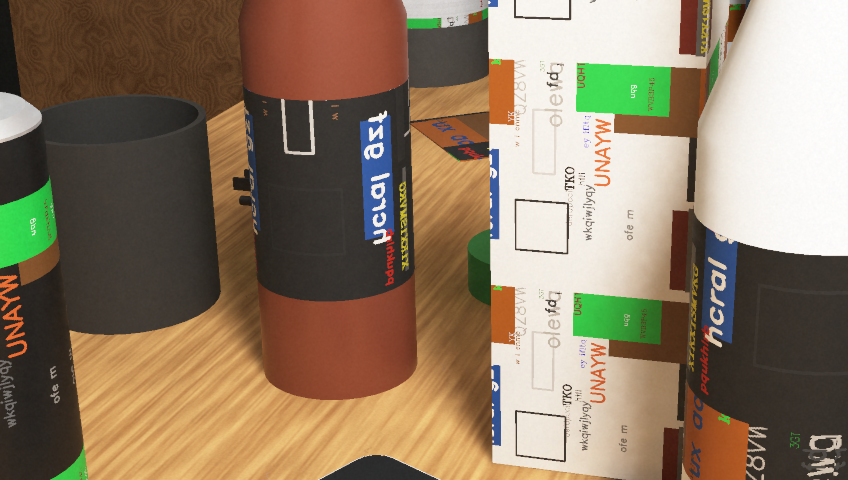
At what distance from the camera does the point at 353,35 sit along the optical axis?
0.477 meters

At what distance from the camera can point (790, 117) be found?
0.334 m

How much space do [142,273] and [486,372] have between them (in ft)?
0.486

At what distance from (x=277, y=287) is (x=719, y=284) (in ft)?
0.667

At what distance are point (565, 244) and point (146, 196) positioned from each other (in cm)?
20.1

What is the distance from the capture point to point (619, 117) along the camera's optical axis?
16.58 inches

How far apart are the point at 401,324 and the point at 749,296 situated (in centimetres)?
19.8

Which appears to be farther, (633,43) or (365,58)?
(365,58)

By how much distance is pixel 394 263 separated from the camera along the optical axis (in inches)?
20.30

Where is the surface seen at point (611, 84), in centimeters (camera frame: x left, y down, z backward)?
(-5.6, -4.6, -41.8)

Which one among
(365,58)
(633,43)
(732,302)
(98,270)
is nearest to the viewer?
(732,302)

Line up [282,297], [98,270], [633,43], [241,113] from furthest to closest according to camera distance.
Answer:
[241,113] > [98,270] > [282,297] > [633,43]

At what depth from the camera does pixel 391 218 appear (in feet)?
1.669

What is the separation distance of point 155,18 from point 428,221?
124.6 centimetres

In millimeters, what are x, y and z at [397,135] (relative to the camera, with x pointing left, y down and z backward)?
(9, -37, -502)

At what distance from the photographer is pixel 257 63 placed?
0.488 meters

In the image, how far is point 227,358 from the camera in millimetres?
560

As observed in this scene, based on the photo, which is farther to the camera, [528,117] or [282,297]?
[282,297]

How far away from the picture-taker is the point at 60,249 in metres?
0.575

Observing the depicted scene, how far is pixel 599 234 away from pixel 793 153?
0.359 feet

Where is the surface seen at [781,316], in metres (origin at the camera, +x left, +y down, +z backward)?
(-0.088, 0.019, -0.348)

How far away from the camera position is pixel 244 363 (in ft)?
1.821
